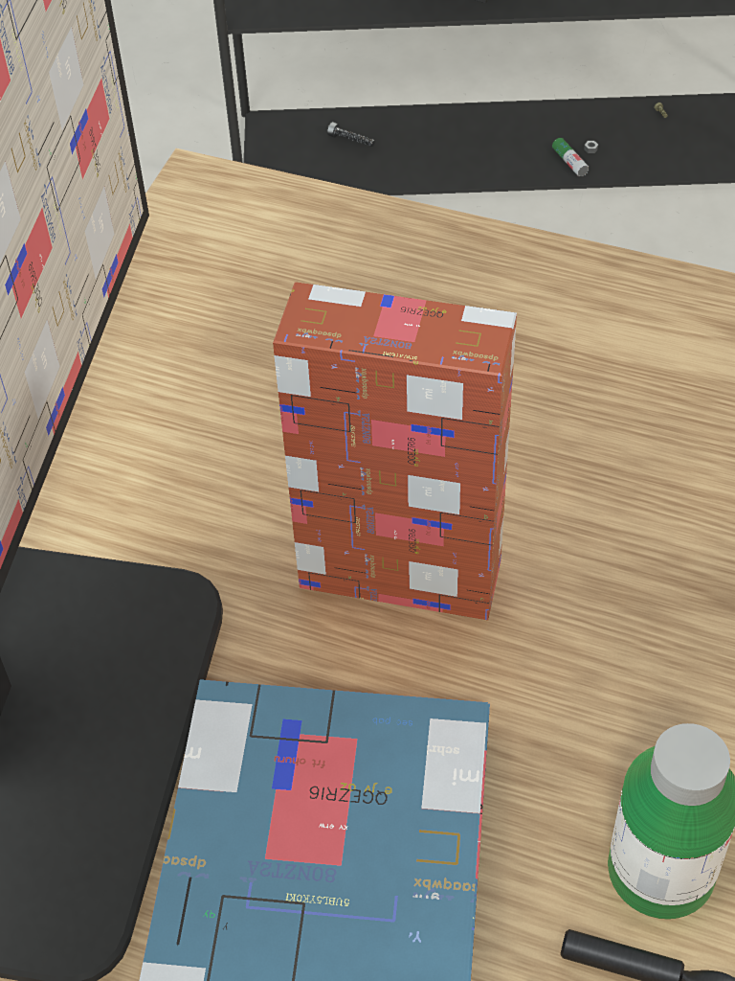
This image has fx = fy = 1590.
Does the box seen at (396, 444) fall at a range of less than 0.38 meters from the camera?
nope
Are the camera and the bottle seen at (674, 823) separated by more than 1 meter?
nope
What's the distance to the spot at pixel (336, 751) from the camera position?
0.726 meters
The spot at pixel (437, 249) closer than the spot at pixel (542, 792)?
nope
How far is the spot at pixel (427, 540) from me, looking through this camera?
0.756 meters
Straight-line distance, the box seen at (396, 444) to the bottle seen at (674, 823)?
0.201 meters
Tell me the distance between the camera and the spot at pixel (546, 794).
0.738 meters
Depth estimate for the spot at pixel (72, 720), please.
0.758 meters
